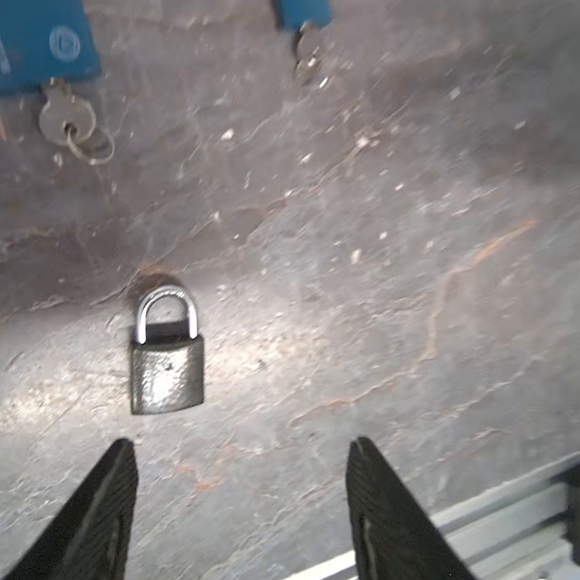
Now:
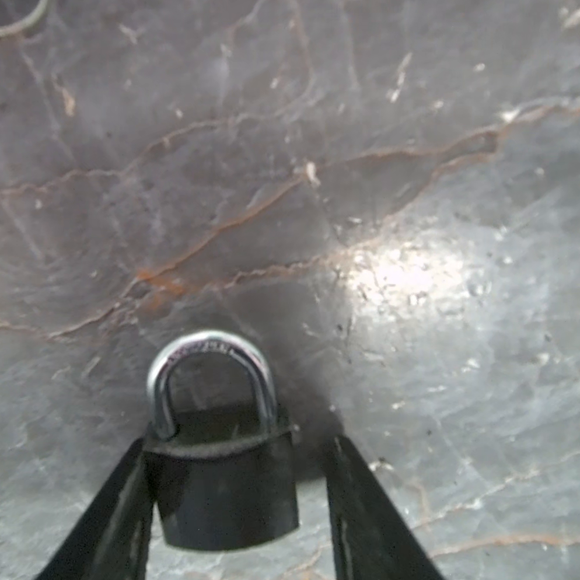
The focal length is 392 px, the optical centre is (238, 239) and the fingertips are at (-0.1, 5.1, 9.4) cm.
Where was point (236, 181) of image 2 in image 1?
[186, 220]
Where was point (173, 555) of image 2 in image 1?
[149, 444]
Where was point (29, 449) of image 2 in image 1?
[68, 381]
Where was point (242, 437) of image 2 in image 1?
[181, 341]
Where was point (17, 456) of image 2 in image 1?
[60, 387]
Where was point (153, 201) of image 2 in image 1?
[149, 231]
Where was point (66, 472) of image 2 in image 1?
[89, 394]
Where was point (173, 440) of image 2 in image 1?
[145, 344]
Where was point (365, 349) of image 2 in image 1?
[246, 297]
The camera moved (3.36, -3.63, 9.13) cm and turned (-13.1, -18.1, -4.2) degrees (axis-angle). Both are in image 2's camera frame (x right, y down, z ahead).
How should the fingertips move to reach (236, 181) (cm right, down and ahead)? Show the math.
Same point in image 1: (186, 220)
Lens distortion: small
Corrected for the turn = (186, 220) rotated by (13.1, 18.1, 4.2) degrees = (317, 127)
Shift in x = 317 - 236 = 81 px
Pixels from centre = 317 - 238 = 79 px
Depth = (focal length * move right - pixels from centre * move ahead) / shift = (392 * 3.36 - 79 * 9.13) / 81 = (1317.12 - 721.27) / 81 = 595.85 / 81 = 7.4 cm
Right of the camera = (x - centre x) * depth / focal length = (236 - 238) * 7.4 / 392 = 0.0 cm
Down from the camera = (y - centre y) * depth / focal length = (181 - 239) * 7.4 / 392 = -1.1 cm
Offset = (right, down, depth) - fingertips = (0.0, -1.1, 7.4) - (-0.1, 5.1, 9.4) = (0.1, -6.2, -2.0) cm
Between the fingers? no
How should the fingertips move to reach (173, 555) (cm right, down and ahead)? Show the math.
Same point in image 1: (149, 444)
Lens distortion: small
Corrected for the turn = (149, 444) rotated by (13.1, 18.1, 4.2) degrees = (267, 335)
Shift in y = 335 - 555 = -220 px
Pixels from centre = 335 - 239 = 96 px
Depth = (focal length * move down - pixels from centre * move ahead) / shift = (392 * (-3.63) - 96 * 9.13) / (-220) = (-1422.96 - 876.48) / (-220) = -2299.44 / (-220) = 10.5 cm
Right of the camera: about -1.8 cm
Down from the camera: about 7.9 cm
Offset = (right, down, depth) - fingertips = (-1.8, 7.9, 10.5) - (-0.1, 5.1, 9.4) = (-1.7, 2.8, 1.1) cm
Between the fingers? no
